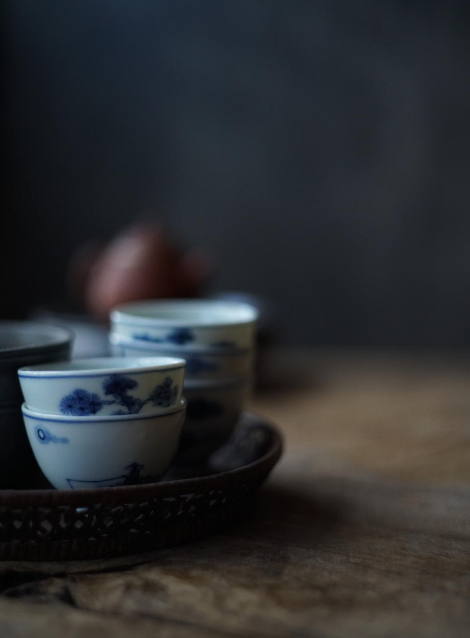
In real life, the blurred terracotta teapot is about 4.7 inches long.
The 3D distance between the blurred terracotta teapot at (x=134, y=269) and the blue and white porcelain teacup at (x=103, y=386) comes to 16.6 inches.
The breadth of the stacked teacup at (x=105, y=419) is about 2.6 inches.
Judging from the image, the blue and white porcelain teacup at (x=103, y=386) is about 2.6 inches long.
